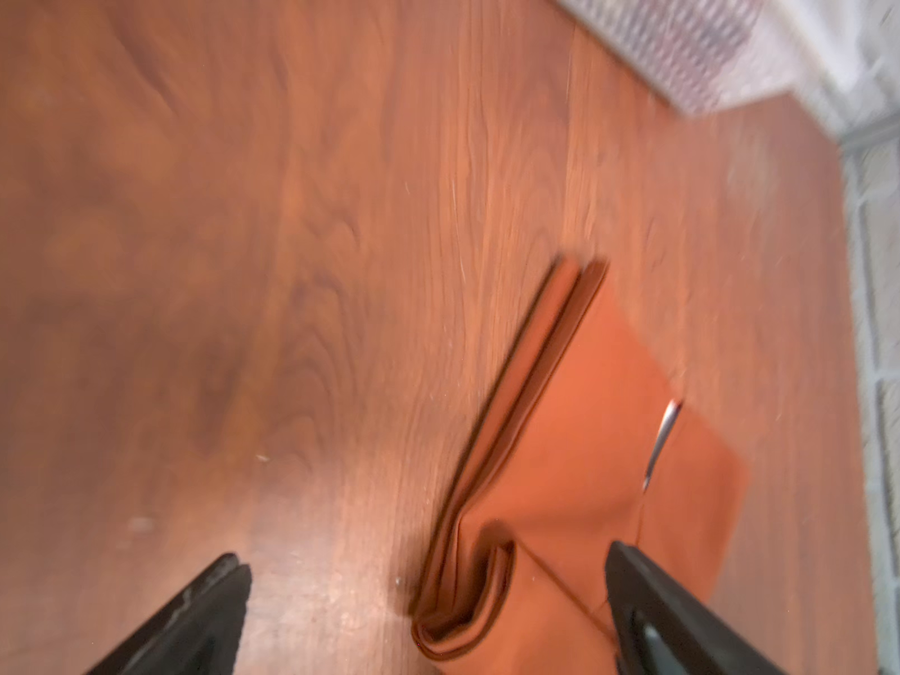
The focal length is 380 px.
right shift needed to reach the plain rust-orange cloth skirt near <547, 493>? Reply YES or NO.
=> YES
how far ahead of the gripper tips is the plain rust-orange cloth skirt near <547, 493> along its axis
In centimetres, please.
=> approx. 10 centimetres
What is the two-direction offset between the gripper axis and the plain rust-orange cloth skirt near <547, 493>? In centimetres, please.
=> right 7 centimetres, down 9 centimetres
